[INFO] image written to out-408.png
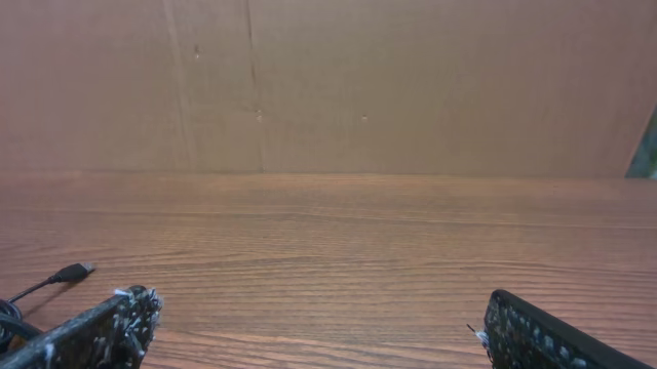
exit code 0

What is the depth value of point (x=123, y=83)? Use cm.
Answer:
60.3
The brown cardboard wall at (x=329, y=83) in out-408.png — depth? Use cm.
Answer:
57.2
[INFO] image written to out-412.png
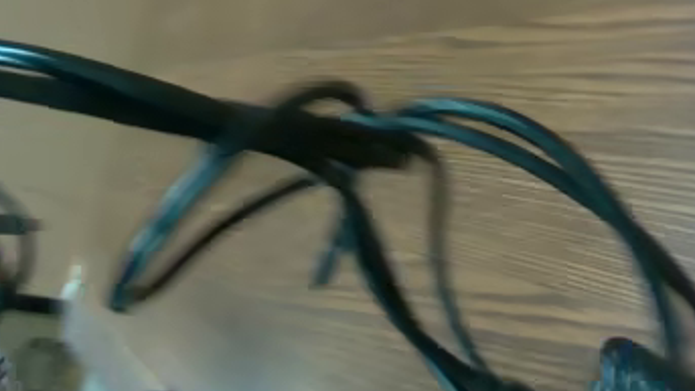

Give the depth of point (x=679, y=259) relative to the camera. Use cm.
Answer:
32.3
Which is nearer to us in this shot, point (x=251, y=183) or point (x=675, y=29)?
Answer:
point (x=675, y=29)
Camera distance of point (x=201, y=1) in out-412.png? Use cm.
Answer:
89.5
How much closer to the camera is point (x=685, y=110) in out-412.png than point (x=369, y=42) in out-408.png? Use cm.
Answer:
20.3
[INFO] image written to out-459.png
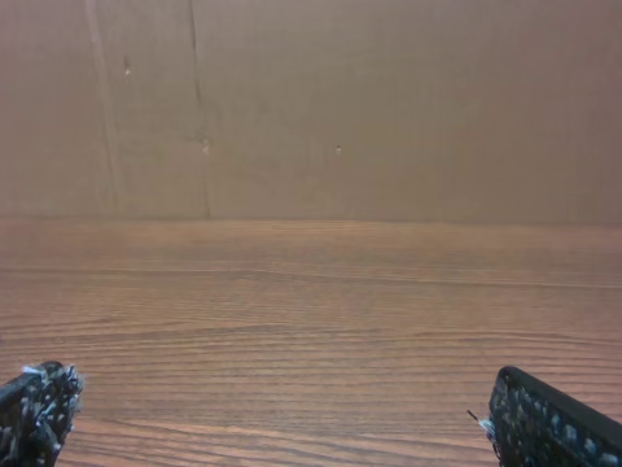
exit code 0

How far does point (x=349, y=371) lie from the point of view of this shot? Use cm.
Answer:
35.4
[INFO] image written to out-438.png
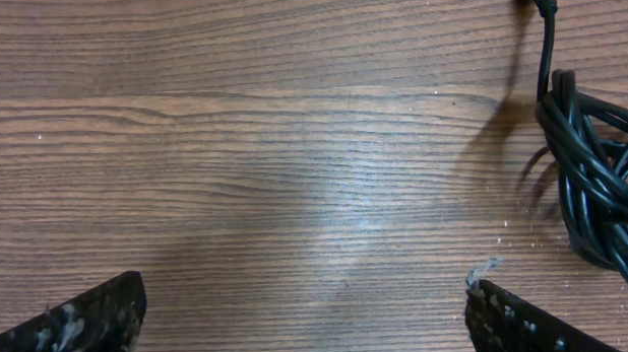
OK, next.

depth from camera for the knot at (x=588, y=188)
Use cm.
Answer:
13.9
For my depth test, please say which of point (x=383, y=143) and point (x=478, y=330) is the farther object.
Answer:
point (x=383, y=143)
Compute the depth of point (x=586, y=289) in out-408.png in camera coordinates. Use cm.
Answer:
34.8
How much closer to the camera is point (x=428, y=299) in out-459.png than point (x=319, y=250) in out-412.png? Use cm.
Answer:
9.1
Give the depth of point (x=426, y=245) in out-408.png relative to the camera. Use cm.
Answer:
42.5
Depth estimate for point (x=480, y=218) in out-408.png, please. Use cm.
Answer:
47.8
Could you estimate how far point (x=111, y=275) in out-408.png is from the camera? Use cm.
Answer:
38.6
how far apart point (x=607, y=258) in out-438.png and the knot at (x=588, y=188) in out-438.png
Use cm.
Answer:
4.4
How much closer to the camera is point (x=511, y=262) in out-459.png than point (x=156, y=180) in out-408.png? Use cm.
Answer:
10.5
